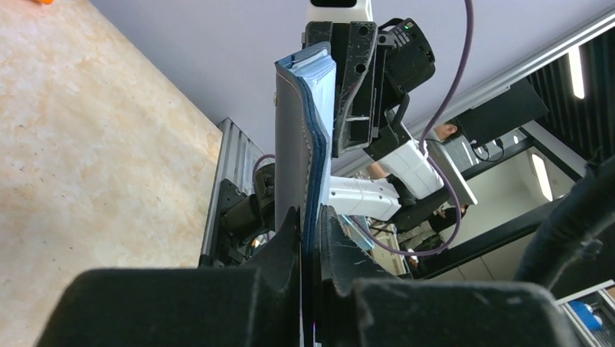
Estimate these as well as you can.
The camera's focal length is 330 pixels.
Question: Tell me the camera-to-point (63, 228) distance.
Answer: 317 mm.

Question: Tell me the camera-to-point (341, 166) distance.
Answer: 862 mm.

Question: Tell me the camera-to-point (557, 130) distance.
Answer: 4265 mm.

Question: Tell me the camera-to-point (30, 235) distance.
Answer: 290 mm.

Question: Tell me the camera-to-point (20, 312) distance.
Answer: 257 mm.

